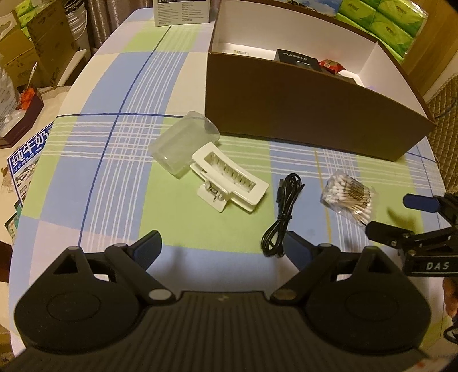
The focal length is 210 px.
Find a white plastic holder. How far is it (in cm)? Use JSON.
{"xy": [226, 182], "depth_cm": 21.5}
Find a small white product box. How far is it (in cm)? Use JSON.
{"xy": [169, 12], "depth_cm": 36.3}
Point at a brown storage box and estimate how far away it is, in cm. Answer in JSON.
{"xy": [256, 96], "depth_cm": 21.0}
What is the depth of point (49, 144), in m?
0.24
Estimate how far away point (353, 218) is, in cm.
24.0
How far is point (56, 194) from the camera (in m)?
0.21
